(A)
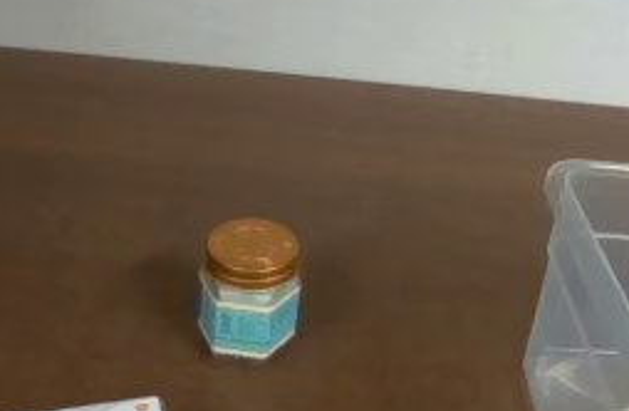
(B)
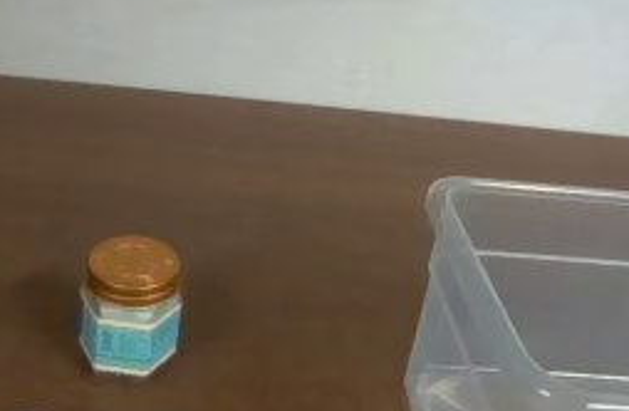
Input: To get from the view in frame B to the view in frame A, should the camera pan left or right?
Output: Left
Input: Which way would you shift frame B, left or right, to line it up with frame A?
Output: Right
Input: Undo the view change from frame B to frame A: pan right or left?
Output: Right
